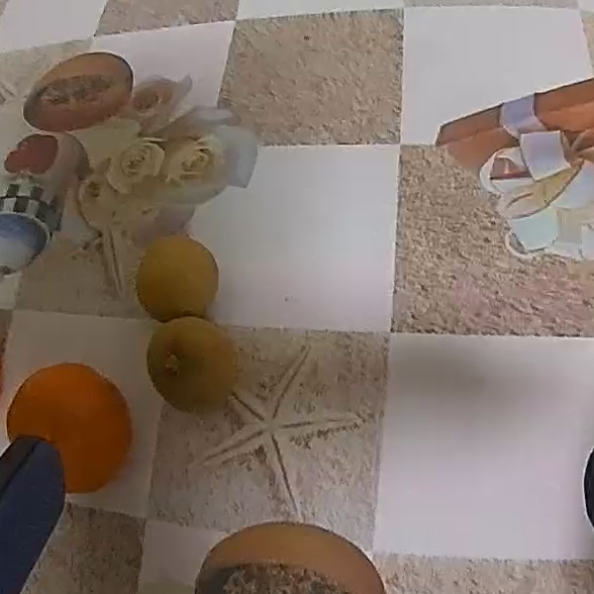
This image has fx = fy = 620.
**How far is the small yellow-brown round fruit at (x=191, y=356) to the small orange fruit at (x=68, y=406), in cm?**
Around 4 cm.

**would the small yellow-brown round fruit at (x=191, y=356) be more than 4 cm across
True or false?**
False.

